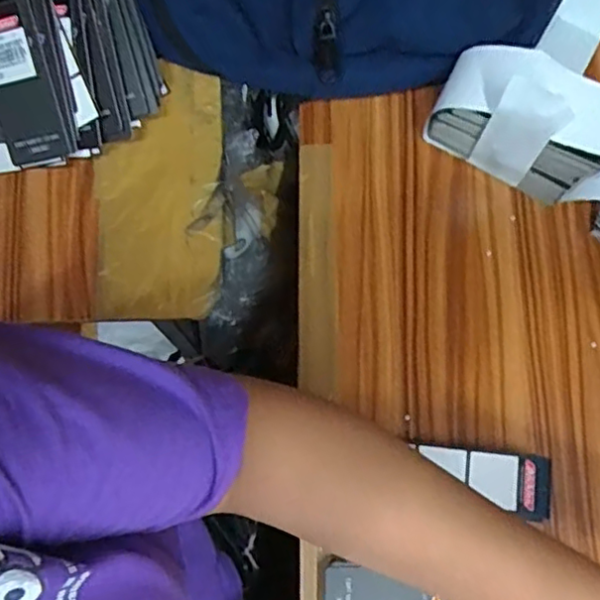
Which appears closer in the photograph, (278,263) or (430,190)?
(430,190)

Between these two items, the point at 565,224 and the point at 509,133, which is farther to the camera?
the point at 565,224

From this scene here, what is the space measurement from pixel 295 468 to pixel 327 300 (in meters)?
0.207

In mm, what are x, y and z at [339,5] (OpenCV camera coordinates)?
(27, -201, 457)

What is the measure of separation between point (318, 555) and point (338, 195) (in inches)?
10.43

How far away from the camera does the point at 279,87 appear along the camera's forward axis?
517 millimetres

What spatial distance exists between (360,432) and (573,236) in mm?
282

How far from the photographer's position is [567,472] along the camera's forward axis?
1.459ft

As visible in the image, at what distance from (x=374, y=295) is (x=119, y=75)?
24.9cm

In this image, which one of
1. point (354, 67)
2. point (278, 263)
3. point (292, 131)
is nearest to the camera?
point (354, 67)

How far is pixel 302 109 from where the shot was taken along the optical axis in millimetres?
522

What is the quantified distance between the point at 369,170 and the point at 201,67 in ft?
0.511

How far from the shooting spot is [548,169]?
470 mm

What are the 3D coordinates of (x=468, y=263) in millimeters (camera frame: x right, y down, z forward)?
(127, -27, 491)

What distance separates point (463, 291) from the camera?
486 millimetres

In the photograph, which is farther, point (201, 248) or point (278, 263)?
point (278, 263)

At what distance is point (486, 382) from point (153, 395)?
0.268m

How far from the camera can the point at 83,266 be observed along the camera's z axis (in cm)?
48.2

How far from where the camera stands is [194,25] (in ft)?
1.615

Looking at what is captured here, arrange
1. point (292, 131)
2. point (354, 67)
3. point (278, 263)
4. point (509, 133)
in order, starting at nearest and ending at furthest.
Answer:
point (509, 133) < point (354, 67) < point (292, 131) < point (278, 263)

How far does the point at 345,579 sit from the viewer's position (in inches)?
15.90

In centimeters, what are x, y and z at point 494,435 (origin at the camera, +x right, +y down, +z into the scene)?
(13.5, 9.5, 44.5)

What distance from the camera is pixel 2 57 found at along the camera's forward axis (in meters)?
0.467
